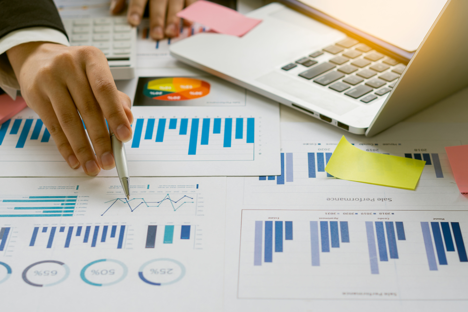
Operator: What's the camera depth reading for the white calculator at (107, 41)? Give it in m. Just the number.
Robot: 0.551
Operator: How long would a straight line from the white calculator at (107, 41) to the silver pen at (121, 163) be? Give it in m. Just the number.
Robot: 0.204
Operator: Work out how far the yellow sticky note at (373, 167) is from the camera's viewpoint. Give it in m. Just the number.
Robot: 0.420
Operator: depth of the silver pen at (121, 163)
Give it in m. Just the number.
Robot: 0.403
